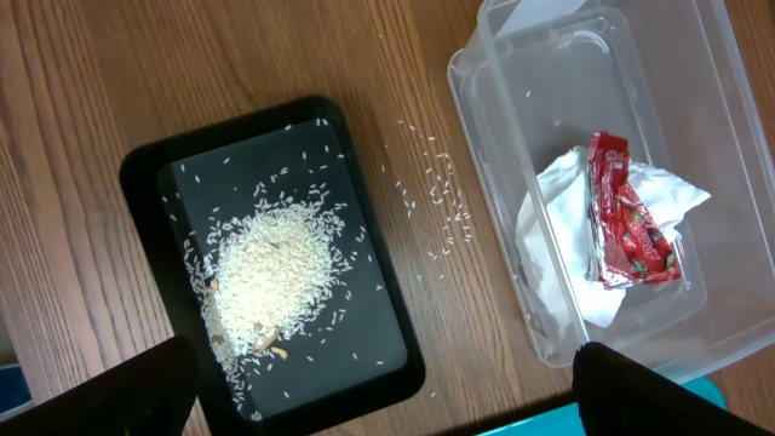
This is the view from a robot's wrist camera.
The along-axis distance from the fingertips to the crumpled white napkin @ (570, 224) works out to 24.1 cm.
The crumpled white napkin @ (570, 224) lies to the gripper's right.
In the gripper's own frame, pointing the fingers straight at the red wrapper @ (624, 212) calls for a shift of 20.0 cm right and 6.8 cm down.
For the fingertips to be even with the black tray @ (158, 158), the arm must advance 25.1 cm.
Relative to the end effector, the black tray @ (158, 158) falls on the left.
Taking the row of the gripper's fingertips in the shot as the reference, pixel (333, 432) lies below it.
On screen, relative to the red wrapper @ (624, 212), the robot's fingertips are lower.
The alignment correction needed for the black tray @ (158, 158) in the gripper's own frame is 19.7 cm left and 2.7 cm down.
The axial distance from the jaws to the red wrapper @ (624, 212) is 23.1 cm.
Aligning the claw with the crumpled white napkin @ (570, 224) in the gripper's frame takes 16.2 cm right and 8.5 cm down.
